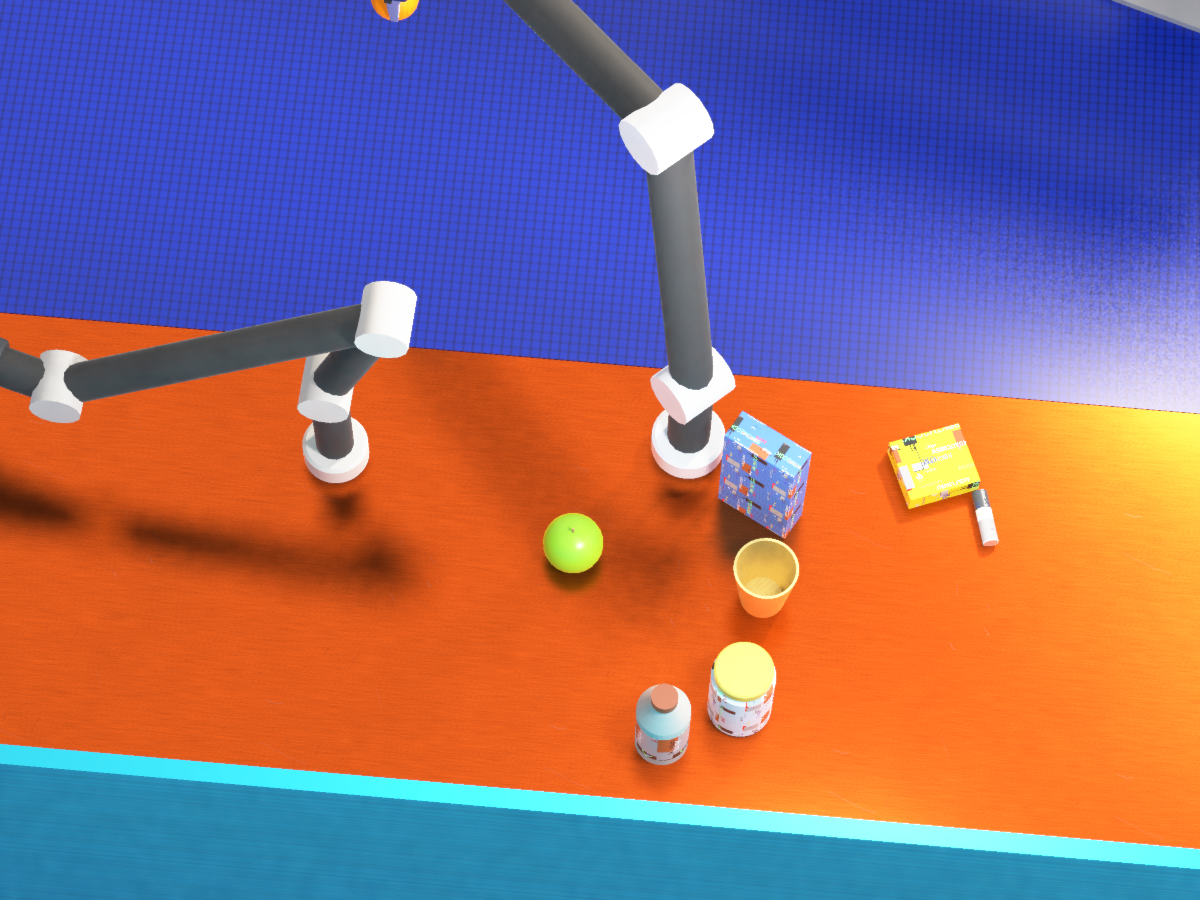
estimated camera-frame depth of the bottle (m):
3.89
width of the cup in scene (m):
0.07
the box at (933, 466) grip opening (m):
0.09
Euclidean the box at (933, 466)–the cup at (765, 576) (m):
0.24
